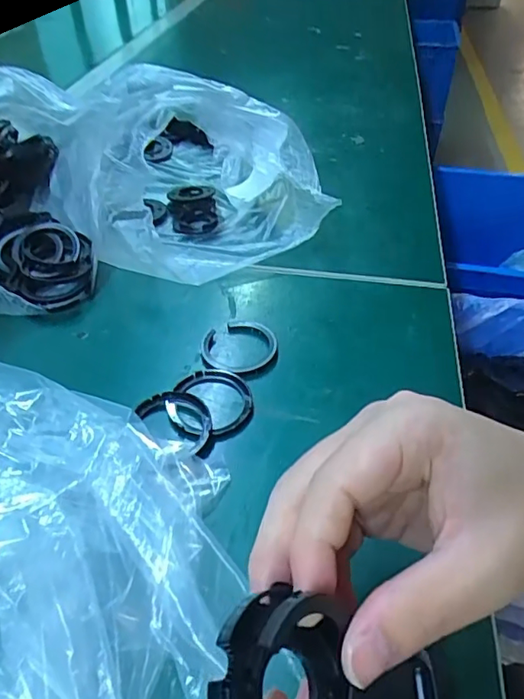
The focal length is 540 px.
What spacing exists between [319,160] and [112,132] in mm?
219

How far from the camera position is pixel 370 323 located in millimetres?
388

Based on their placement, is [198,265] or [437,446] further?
[198,265]

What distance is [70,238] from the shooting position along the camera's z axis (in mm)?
423

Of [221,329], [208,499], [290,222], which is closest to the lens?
[208,499]

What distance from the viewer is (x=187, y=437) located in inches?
12.36

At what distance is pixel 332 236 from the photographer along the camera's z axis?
1.520 feet

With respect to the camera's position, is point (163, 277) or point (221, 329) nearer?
point (221, 329)

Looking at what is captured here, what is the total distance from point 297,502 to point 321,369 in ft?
0.58

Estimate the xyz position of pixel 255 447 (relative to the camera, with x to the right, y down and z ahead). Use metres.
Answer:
(-0.004, 0.055, 0.308)

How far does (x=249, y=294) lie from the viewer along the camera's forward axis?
406 mm

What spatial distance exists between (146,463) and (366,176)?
407mm

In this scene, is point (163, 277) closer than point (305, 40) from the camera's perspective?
Yes

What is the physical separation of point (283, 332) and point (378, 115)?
389 mm

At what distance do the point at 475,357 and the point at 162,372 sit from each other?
683mm

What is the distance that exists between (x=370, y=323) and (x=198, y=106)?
231 mm

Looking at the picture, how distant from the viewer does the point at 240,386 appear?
0.34 metres

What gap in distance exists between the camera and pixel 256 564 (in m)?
0.17

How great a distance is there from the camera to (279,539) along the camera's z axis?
176mm

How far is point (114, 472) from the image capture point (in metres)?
0.24

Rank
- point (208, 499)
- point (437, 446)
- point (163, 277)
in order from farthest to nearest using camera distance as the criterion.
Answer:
point (163, 277) → point (208, 499) → point (437, 446)

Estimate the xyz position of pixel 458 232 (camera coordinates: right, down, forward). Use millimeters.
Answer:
(447, -265, 1234)

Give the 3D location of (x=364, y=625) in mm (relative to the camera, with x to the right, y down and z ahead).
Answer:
(30, 81, 161)
